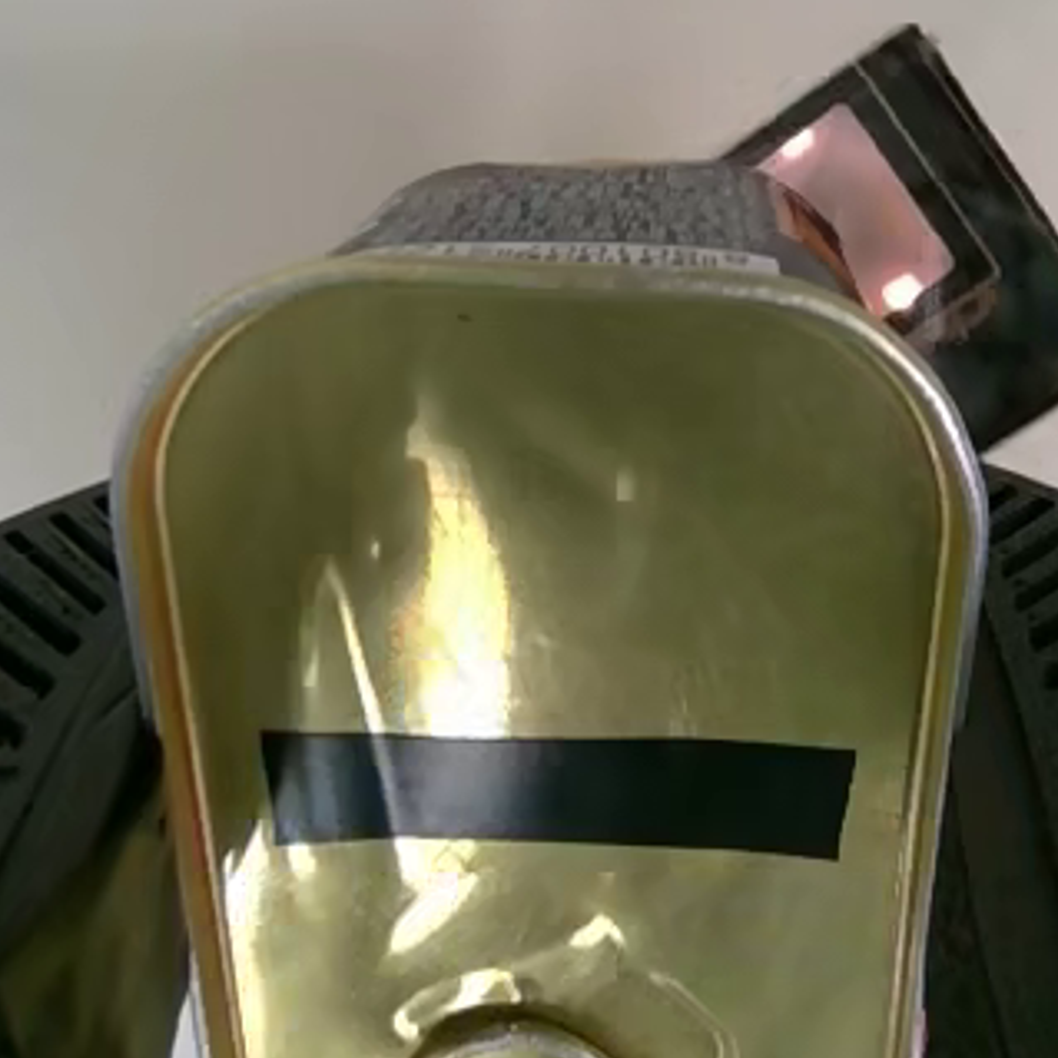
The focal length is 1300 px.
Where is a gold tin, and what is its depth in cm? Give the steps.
Pixel: (548, 575)
Opposite edges: (157, 721), (950, 721)
Size in the image = 950 − 157 = 793 px
Physical size ≈ 5.7 cm
Depth = focal length × physical size ÷ size in the image = 1300 × 5.7 ÷ 793 = 9.3 cm
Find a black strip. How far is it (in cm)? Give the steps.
Pixel: (343, 784)
Opposite edges: (268, 786), (845, 801)
Size in the image = √((845 − 268)² + (801 − 786)²) = 577 px
Physical size ≈ 4.3 cm
Depth = focal length × physical size ÷ size in the image = 1300 × 4.3 ÷ 577 = 9.7 cm
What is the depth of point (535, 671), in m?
0.094
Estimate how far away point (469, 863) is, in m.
0.097
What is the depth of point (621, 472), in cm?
9.0
